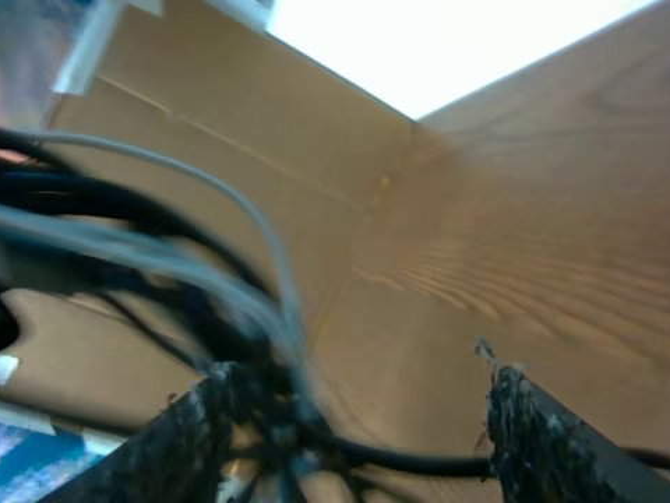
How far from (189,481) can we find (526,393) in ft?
0.217

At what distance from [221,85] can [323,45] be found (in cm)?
20.9

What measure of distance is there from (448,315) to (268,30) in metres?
0.677

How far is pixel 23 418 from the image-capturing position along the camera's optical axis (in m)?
0.798

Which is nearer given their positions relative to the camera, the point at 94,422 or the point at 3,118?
the point at 3,118

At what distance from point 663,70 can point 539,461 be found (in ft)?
1.474

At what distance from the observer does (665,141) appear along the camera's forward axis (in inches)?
14.04

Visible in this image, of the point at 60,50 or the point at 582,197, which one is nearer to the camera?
the point at 582,197

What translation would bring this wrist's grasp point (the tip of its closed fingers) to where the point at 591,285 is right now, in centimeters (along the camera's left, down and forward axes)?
(-20.7, -0.6, 26.8)

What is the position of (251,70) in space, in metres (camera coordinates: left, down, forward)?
(0.161, -0.352, 0.884)

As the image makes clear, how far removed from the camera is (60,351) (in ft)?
2.671

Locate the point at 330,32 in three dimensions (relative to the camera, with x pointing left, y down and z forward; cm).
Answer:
(0.8, -38.6, 79.6)

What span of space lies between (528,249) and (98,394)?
78.1 centimetres

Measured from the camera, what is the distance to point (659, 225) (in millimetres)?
329

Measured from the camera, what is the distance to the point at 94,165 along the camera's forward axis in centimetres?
81.8

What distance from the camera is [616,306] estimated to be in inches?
13.18

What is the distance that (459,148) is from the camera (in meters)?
0.701

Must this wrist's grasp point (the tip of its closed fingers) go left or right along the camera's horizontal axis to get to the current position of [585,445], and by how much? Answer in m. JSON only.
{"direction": "right", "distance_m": 0.032}

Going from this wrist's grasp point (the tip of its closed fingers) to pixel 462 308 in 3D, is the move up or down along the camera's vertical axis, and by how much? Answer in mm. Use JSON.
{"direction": "down", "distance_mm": 30}

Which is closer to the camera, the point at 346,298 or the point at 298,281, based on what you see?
the point at 346,298

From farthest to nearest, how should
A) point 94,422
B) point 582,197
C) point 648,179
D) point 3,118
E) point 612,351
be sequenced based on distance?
point 94,422 → point 3,118 → point 582,197 → point 648,179 → point 612,351

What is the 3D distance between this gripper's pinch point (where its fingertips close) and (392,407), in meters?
0.494

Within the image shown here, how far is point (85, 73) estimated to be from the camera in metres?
0.808

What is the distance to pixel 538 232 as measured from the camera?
452 millimetres

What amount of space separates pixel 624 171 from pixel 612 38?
191 millimetres

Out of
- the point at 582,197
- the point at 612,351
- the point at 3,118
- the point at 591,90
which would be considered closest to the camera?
the point at 612,351

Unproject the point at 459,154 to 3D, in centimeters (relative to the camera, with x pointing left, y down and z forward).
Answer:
(-19.3, -14.9, 69.1)
